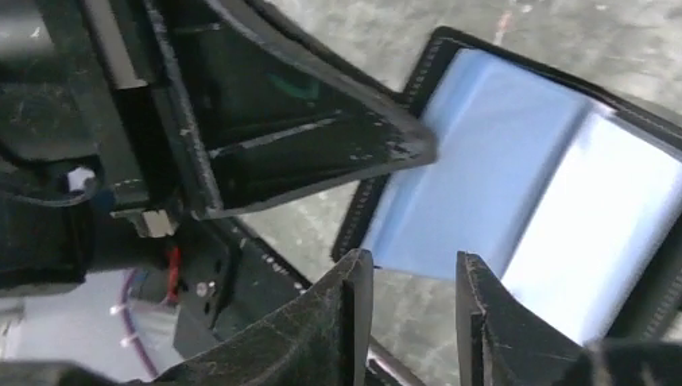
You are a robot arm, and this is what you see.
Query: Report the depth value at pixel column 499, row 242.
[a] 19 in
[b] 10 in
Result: [b] 10 in
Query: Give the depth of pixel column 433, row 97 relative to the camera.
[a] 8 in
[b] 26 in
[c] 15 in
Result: [a] 8 in
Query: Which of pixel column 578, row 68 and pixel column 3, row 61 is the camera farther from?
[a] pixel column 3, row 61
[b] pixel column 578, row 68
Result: [b] pixel column 578, row 68
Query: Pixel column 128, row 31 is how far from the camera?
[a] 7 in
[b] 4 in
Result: [a] 7 in
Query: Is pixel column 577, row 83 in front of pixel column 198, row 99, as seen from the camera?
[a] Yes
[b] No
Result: [b] No
